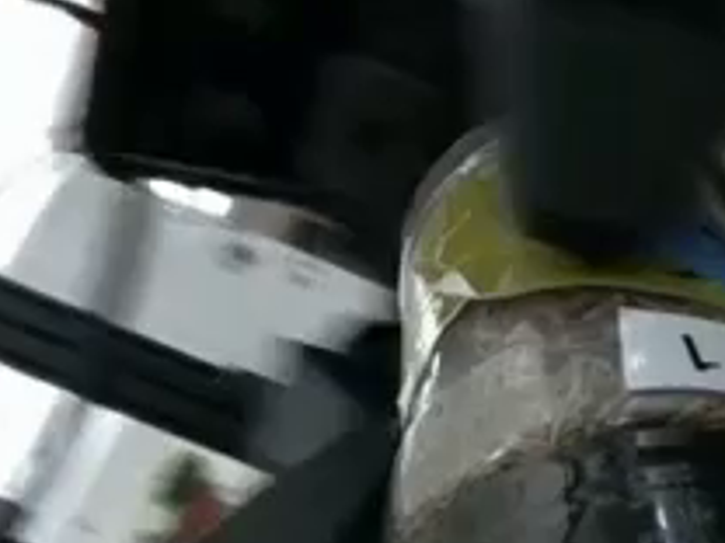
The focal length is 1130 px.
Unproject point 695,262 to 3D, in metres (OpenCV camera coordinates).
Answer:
(0.029, -0.001, 0.097)

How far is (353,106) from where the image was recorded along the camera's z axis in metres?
0.191

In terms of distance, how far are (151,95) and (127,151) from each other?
0.40 inches

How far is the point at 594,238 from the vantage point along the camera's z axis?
9.6 cm

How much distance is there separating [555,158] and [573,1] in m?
0.029

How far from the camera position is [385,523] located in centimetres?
8.7

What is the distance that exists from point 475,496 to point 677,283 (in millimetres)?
29

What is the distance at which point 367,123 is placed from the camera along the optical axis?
190mm

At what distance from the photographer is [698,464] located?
2.72 inches

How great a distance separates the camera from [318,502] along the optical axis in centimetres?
8.8

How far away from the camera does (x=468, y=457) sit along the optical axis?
0.078 m

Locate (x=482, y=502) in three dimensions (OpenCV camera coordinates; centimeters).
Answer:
(0.8, 1.5, 7.2)

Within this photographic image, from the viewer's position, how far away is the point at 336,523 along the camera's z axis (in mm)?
84

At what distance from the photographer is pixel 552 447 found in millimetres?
74

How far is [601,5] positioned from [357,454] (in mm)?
57

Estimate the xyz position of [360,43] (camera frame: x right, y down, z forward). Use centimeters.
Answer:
(0.0, -3.8, 19.4)

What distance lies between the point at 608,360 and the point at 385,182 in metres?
0.114

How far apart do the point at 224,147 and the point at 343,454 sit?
108 millimetres
